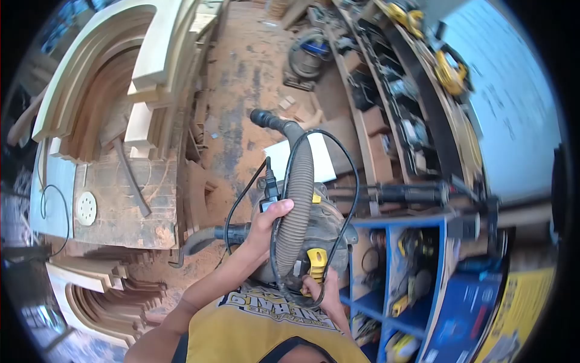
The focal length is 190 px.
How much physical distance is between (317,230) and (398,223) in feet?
1.25

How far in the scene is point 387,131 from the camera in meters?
0.83

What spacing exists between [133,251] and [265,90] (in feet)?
5.43

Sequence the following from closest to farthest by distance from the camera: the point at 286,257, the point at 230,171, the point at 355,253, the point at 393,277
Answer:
the point at 286,257 → the point at 393,277 → the point at 355,253 → the point at 230,171

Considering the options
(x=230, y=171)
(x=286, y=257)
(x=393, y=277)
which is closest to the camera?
(x=286, y=257)

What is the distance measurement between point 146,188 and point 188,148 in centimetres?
57.6

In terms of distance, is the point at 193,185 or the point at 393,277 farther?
the point at 193,185

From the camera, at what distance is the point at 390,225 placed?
59.6cm

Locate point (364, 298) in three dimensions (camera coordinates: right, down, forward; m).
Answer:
(0.416, 0.551, 0.769)

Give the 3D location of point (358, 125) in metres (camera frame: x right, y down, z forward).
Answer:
(0.459, -0.391, 1.006)

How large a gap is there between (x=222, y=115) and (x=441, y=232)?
5.172ft

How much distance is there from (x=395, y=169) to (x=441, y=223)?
0.53 m

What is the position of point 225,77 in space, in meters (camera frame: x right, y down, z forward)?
(-0.527, -1.051, 1.441)

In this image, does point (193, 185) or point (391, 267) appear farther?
point (193, 185)

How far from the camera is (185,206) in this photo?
0.80 meters

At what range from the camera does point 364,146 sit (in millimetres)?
986

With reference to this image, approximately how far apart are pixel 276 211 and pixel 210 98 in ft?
4.80

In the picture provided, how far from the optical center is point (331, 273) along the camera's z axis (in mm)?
366

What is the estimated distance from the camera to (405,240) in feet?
1.87

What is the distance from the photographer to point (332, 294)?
0.34 meters

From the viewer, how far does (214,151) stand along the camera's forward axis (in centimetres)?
133.9

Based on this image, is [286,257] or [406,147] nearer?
[286,257]

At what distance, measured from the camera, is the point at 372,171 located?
0.94 m
